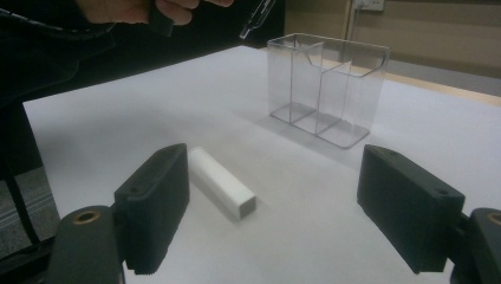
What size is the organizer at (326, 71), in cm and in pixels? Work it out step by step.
Actual size ≈ 13.1 cm
Edge pixels: (268, 82), (377, 99)
Size in pixels = √((377 - 268)² + (99 - 82)²) = 110 px
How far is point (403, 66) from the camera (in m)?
1.597
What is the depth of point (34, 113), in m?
0.413
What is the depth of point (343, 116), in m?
0.275
